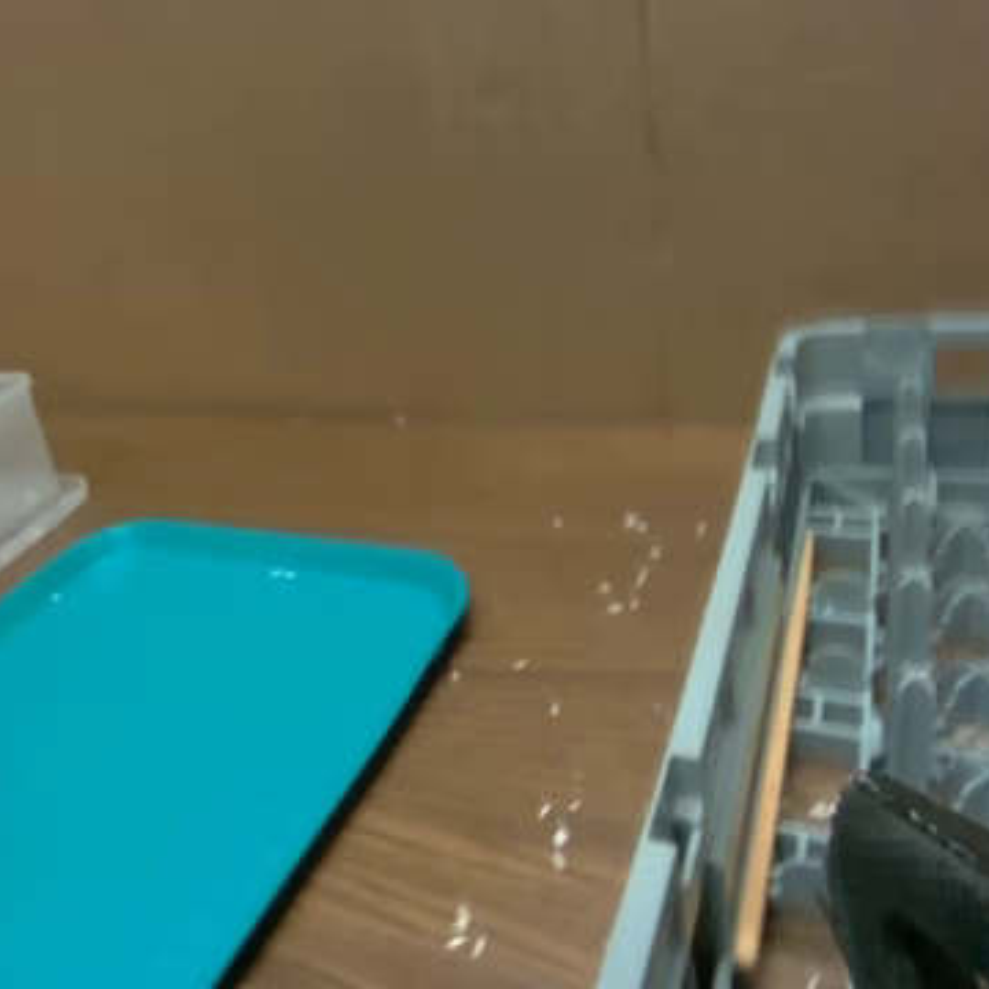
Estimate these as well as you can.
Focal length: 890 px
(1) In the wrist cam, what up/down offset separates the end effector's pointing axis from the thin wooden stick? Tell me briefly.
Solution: Approximately 16.1 cm down.
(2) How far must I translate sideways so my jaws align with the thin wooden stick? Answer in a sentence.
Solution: I'd say 11.1 cm to the right.
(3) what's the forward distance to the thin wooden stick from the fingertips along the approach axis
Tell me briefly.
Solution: Roughly 13.2 cm.
